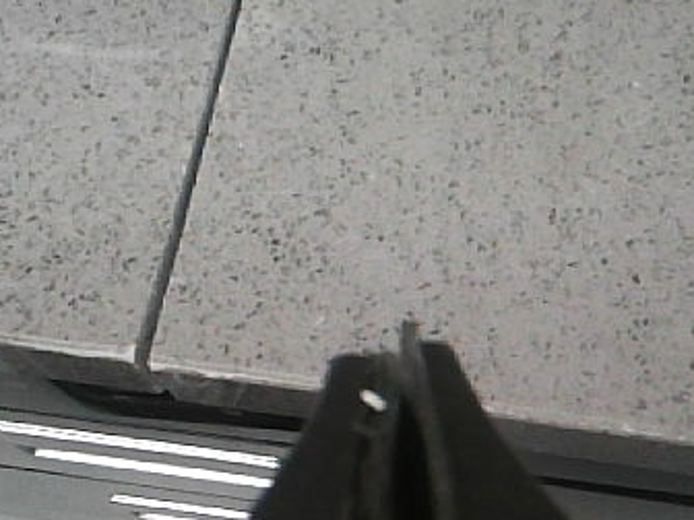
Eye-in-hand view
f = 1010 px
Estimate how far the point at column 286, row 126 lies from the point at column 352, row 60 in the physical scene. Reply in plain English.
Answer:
Roughly 3.2 centimeters.
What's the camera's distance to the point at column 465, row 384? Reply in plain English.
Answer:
It's 10.5 centimeters away.
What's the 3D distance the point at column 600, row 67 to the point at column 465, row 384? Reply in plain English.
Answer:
Close to 24.0 centimeters.
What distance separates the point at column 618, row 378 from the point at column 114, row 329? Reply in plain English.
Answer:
Looks like 14.4 centimeters.
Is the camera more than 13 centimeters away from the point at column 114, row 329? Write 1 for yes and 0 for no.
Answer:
1
